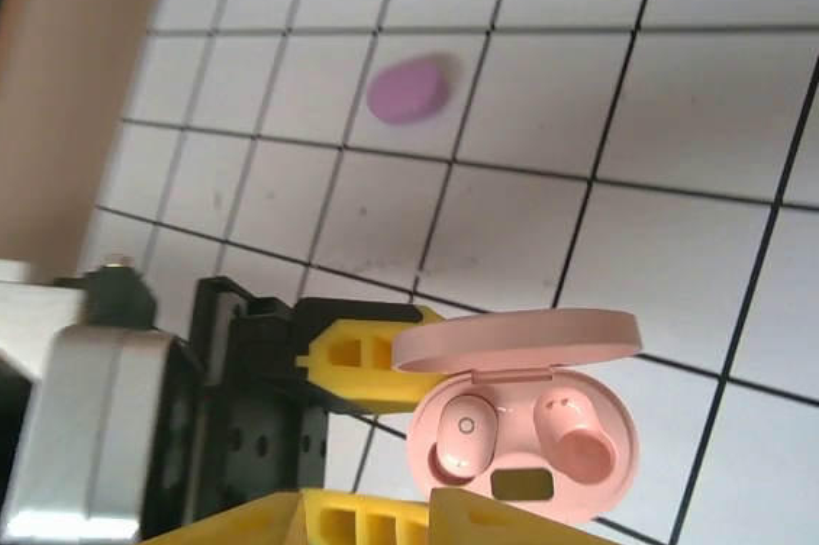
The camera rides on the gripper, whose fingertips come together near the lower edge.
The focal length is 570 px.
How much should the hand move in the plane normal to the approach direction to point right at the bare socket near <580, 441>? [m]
0.06 meters to the right, 0.03 meters down
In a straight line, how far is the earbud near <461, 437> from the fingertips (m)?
0.06 meters
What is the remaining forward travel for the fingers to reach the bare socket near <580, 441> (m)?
0.05 meters
